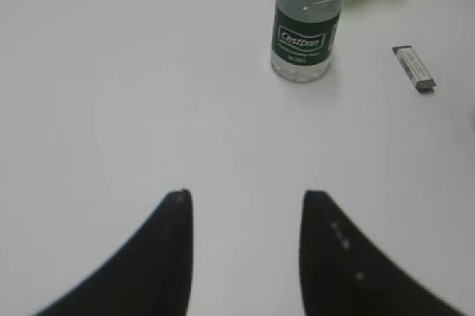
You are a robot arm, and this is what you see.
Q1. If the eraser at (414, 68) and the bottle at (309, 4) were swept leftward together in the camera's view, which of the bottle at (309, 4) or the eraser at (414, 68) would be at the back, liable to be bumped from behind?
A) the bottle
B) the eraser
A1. B

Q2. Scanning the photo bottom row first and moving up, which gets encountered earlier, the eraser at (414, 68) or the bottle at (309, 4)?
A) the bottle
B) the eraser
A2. B

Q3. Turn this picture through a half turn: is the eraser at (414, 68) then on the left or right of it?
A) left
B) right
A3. A

